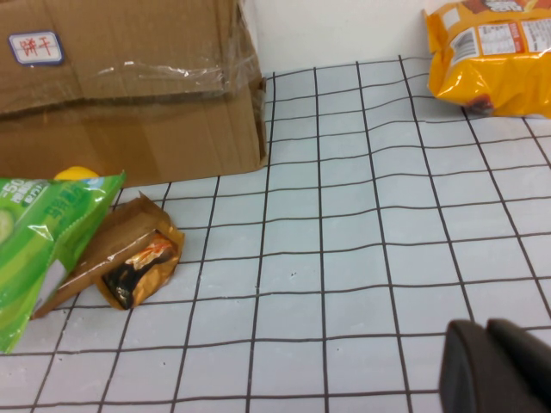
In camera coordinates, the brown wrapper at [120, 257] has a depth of 40 cm.
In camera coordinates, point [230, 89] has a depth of 42 cm.
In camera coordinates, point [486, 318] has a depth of 34 cm.
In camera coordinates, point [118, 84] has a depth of 42 cm.
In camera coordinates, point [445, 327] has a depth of 34 cm.
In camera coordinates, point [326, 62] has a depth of 64 cm.
